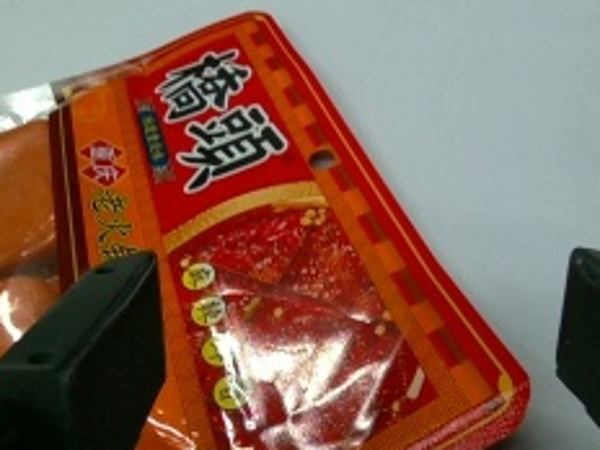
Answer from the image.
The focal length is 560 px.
dist the flat sealed header @ 283,267 to the surface at 63,228 ... 2.5 inches.
lens-to-flat sealed header @ 283,267 distance ... 5.6 inches.
3D dist the surface at 329,345 to the surface at 55,412 ... 2.8 inches.
proximity winner the surface at 55,412 vs the surface at 440,368 ... The surface at 55,412.
closer one (the surface at 226,169, the surface at 360,34) ... The surface at 226,169.
the surface at 63,228 camera depth ... 6.1 inches.
distance from camera to the surface at 329,345 ... 4.9 inches.
